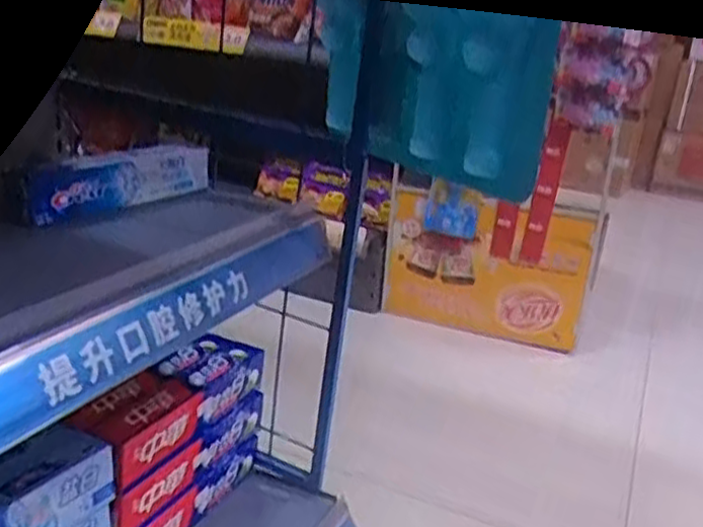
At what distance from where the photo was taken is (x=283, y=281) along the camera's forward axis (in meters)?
0.718

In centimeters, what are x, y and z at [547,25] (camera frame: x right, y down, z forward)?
(14.2, -17.2, 54.1)

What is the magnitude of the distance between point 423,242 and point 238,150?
94.1 centimetres

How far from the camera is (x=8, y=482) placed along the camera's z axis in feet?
1.696

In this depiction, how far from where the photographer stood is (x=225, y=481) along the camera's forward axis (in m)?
0.743

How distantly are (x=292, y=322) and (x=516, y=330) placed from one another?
963mm

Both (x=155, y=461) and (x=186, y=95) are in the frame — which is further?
(x=186, y=95)

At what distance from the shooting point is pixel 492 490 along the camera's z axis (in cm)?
113.4

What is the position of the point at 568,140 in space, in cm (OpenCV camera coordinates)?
(41.0, -23.2, 140.6)

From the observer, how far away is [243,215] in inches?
26.12

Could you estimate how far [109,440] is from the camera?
0.581 meters

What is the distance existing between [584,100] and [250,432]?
0.931 meters

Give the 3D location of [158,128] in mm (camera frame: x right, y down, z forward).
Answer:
(-201, -141, 775)

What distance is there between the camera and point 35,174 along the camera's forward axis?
55.0 cm

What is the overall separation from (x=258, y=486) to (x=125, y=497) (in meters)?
0.197

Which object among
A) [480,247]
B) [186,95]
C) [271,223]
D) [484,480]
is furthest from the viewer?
[480,247]

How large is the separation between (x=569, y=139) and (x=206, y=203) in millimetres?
927

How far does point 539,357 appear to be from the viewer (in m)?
1.617

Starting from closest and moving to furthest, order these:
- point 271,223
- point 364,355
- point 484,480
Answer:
point 271,223, point 484,480, point 364,355

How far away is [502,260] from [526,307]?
112mm

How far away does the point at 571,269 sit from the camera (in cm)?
158.2

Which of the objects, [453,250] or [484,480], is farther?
[453,250]
